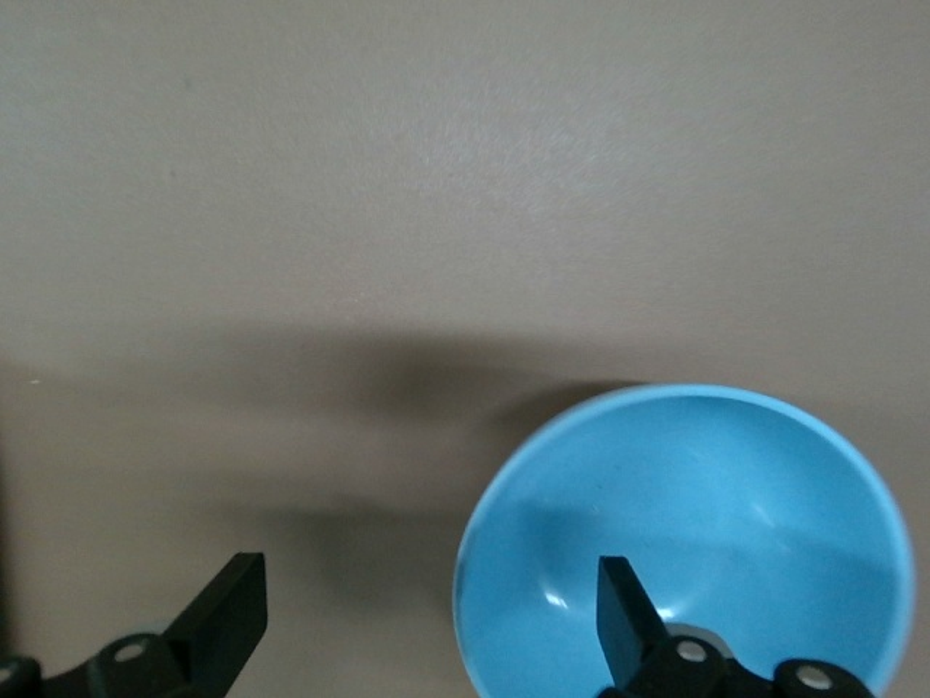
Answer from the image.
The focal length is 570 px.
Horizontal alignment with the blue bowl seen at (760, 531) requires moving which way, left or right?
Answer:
Easy: right.
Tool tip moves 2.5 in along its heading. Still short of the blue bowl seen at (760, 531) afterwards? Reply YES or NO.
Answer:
NO
